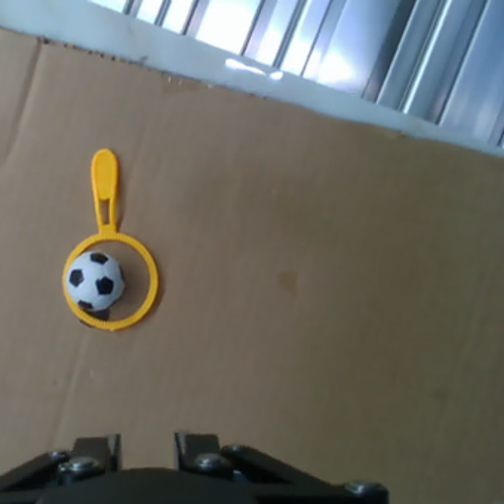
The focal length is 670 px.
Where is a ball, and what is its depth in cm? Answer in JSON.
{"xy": [95, 273], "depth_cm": 38.6}
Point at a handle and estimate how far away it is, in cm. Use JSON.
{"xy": [104, 169], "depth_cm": 41.7}
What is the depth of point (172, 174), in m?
0.416
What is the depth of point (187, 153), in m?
0.416
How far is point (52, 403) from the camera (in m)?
0.422
